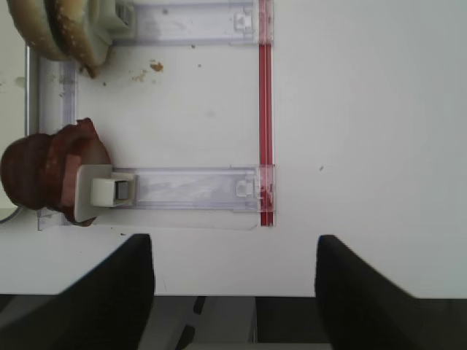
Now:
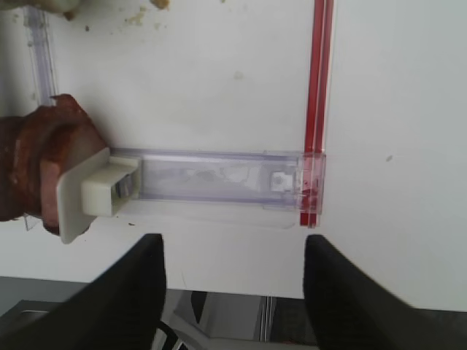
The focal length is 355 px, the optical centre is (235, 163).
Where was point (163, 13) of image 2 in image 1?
[159, 74]
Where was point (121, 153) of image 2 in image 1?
[122, 170]
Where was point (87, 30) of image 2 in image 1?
[104, 85]
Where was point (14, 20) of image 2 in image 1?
[52, 80]
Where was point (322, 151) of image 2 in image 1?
[272, 163]
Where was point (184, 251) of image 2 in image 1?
[167, 256]
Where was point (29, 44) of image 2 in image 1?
[60, 95]
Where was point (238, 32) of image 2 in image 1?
[209, 83]
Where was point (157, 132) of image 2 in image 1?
[150, 155]
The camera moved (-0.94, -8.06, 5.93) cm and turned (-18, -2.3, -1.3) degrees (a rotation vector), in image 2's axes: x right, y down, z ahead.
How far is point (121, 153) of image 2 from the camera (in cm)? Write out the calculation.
Match in image 1: (122, 170)
Lens distortion: small
Without the rotation = (122, 170) rotated by (18, 2.3, 1.3) degrees = (134, 53)
Shift in y = 53 − 153 = -100 px
Pixels from centre = 53 − 163 = -110 px
Depth = (focal length × move down − pixels from centre × move ahead) ÷ shift = (355 × (-8.06) − (-110) × 5.93) ÷ (-100) = (-2861.3 − (-652.3)) ÷ (-100) = -2209 ÷ (-100) = 22.1 cm
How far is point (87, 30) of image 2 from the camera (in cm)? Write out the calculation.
Match in image 1: (104, 85)
Lens distortion: small
Without the rotation = (104, 85) rotated by (18, 2.3, 1.3) degrees = (107, -46)
Shift in y = -46 − 30 = -76 px
Pixels from centre = -46 − 163 = -209 px
Depth = (focal length × move down − pixels from centre × move ahead) ÷ shift = (355 × (-8.06) − (-209) × 5.93) ÷ (-76) = (-2861.3 − (-1239.37)) ÷ (-76) = -1621.93 ÷ (-76) = 21.3 cm
